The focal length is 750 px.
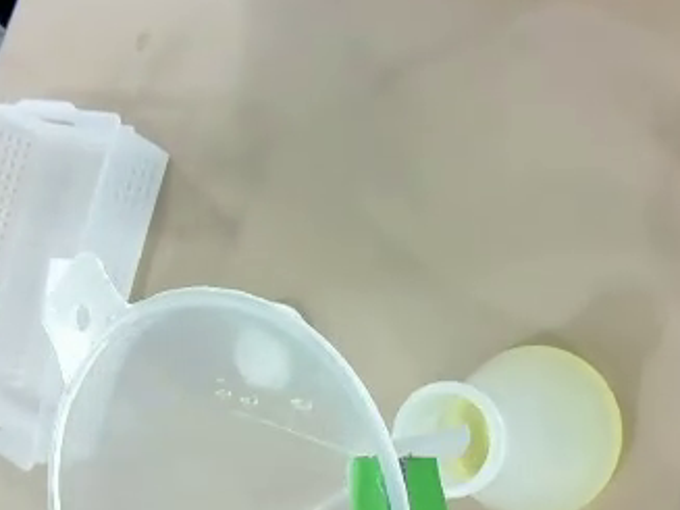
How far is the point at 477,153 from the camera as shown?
49.4cm

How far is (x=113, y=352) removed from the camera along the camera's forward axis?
16.7cm

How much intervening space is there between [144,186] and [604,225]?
36.6 centimetres

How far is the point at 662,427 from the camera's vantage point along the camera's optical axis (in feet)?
1.325

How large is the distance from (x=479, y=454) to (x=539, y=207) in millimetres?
219

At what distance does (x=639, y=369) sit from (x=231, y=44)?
1.367ft

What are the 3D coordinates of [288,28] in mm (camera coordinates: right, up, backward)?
(-43, 184, -595)

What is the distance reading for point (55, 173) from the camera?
70.0 centimetres

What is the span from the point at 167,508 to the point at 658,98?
396mm

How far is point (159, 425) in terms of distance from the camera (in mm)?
172

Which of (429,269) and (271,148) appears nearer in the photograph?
(429,269)

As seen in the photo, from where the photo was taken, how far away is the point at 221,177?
0.596 metres

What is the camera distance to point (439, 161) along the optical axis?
1.662 ft

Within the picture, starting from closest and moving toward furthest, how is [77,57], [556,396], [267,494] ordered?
[267,494]
[556,396]
[77,57]

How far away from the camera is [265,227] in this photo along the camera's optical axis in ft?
1.855

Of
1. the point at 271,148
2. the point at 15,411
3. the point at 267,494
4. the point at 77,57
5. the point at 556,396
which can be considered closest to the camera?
the point at 267,494

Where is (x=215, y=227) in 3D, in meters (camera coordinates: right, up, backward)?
(-0.098, 0.022, -0.589)

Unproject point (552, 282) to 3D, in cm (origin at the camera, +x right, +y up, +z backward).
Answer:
(13.1, -1.6, -45.4)

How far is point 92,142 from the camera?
65.8 centimetres

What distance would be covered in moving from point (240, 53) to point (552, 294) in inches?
13.02

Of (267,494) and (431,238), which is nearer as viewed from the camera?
(267,494)

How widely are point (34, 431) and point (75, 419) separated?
18.08 inches

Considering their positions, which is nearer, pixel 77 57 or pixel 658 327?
pixel 658 327
